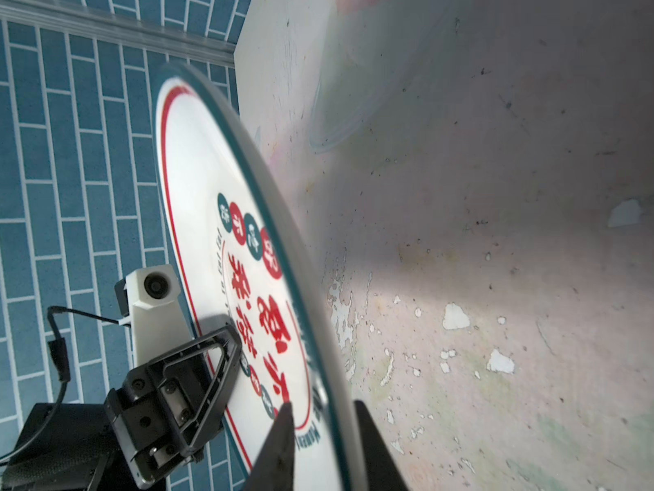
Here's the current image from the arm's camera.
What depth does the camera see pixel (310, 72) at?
approx. 33.5 centimeters
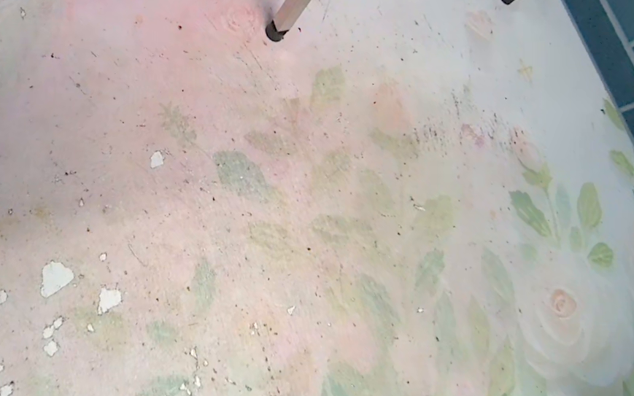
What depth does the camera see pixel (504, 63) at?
approx. 54.8 centimeters
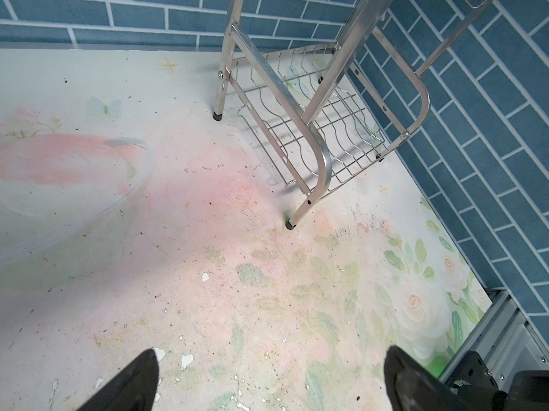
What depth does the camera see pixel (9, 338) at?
approx. 21.5 centimeters
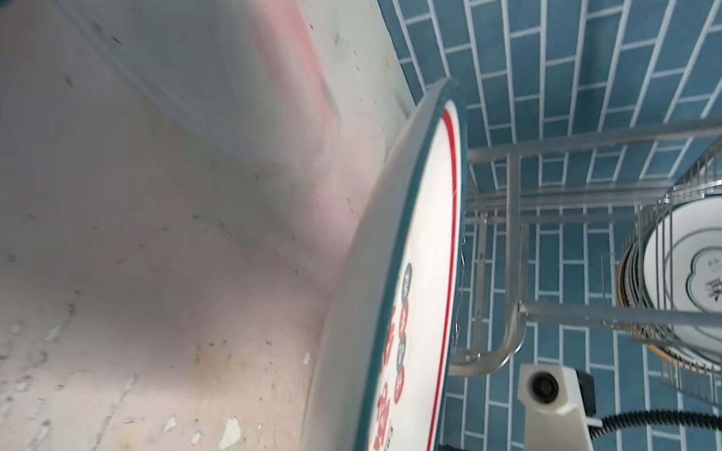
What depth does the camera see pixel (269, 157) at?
approx. 27.4 centimeters
